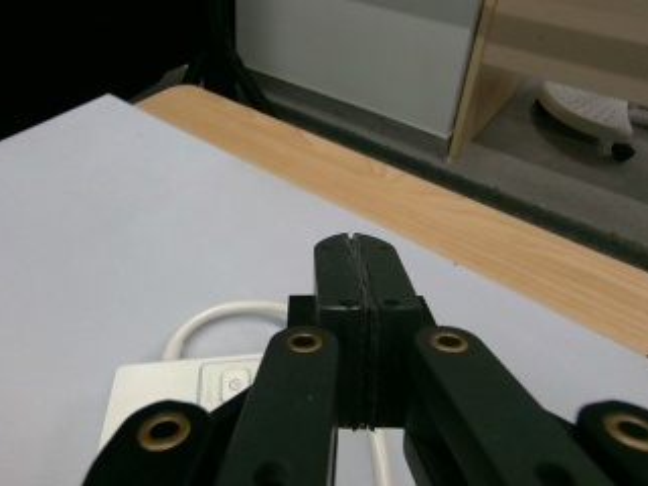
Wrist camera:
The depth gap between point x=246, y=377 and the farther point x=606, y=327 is 8.1 centimetres.
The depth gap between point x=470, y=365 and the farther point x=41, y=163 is 30.8 centimetres.
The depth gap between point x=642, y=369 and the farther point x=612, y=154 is 124.6 centimetres.
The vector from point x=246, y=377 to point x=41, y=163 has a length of 30.0 centimetres.
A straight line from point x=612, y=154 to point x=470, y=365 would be 173.7 centimetres long.
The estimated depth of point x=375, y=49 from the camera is 137.0 centimetres.
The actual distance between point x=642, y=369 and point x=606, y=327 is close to 4.7 centimetres.
